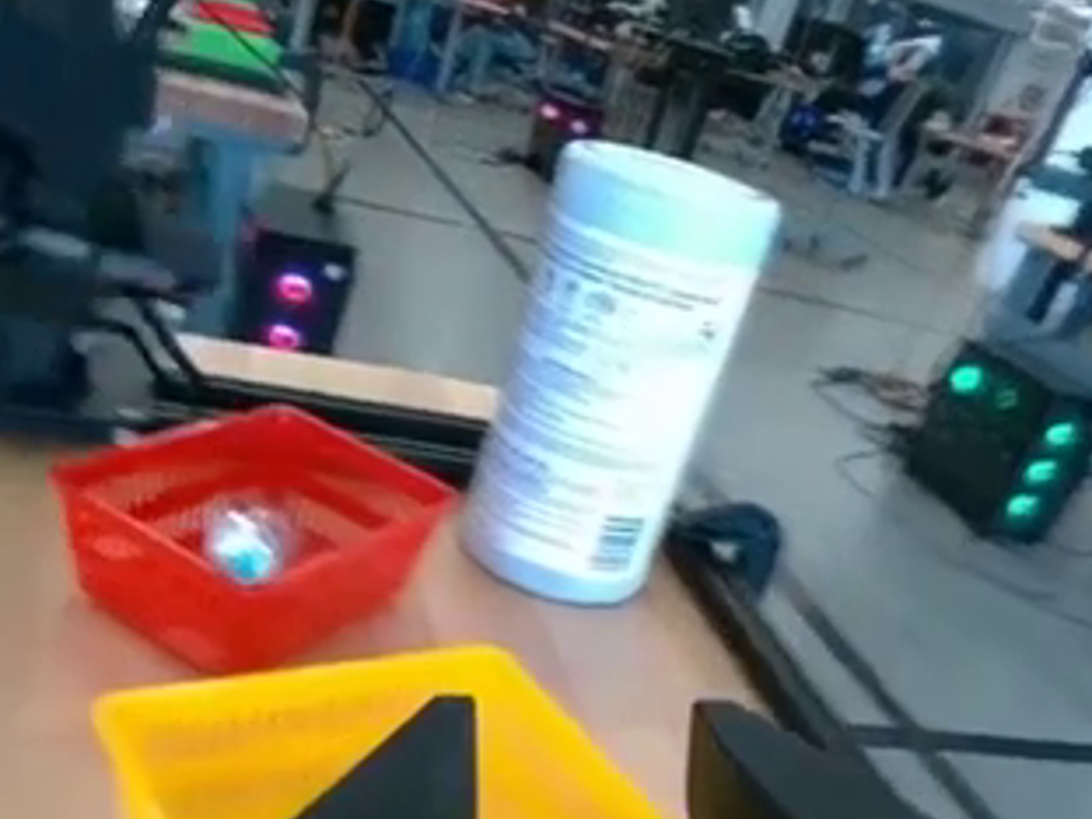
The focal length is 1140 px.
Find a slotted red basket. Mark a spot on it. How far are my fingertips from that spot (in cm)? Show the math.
Where the fingertips would meet: pixel (598, 754), depth ~ 10.9 cm
Slotted red basket: pixel (271, 456), depth ~ 57.0 cm
Forward = object depth - fingertip depth = 57.0 - 10.9 = 46.1 cm
Right of the fingertips ~ -11.9 cm
Down from the fingertips ~ -7.1 cm
Straight-line distance = sqrt(forward**2 + right**2 + down**2) = sqrt(46.1**2 + (-11.9)**2 + (-7.1)**2) = 48.1 cm
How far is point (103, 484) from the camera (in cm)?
48.0
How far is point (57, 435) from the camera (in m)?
0.599
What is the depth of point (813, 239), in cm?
493.9
